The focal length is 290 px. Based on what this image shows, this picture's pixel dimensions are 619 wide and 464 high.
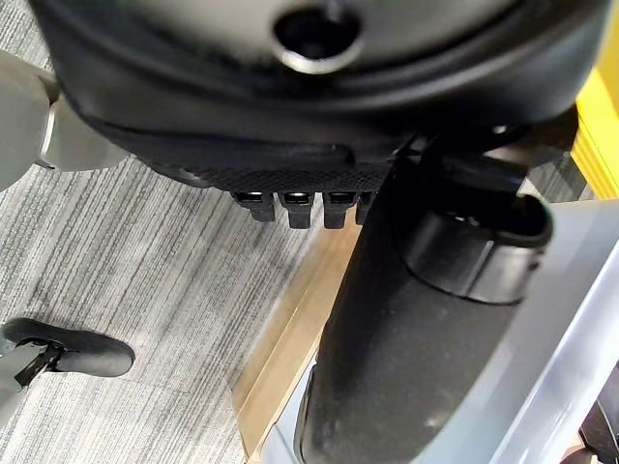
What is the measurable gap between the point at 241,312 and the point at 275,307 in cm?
6.7

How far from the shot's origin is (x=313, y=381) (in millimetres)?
96

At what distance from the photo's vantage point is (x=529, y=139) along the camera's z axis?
0.053m

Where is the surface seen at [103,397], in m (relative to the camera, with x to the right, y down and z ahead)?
(-0.400, 0.279, 0.527)

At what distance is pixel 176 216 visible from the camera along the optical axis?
508mm

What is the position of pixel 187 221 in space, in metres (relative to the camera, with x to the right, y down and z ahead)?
(-0.242, -0.038, 0.514)

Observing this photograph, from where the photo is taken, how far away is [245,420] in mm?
514

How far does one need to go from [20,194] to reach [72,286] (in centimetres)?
15.8

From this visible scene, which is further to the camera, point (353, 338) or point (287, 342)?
point (287, 342)

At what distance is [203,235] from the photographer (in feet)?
1.726

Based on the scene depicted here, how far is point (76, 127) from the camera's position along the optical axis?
0.733ft

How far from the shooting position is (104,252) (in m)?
0.487

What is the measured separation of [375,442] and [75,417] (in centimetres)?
68.1

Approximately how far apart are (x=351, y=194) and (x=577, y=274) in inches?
6.80

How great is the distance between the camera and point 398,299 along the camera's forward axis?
6.4cm

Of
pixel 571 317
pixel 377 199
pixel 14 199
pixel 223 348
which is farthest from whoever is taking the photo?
pixel 223 348

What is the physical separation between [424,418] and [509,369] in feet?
0.555

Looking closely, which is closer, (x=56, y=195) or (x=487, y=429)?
(x=487, y=429)

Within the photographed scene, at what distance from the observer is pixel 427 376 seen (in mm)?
71

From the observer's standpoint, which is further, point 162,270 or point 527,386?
point 162,270

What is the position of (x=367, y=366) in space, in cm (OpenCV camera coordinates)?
(1.1, 3.1, 7.4)

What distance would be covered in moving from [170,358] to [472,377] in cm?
60.7

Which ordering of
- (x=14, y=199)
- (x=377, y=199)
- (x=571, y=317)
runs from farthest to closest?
(x=14, y=199), (x=571, y=317), (x=377, y=199)
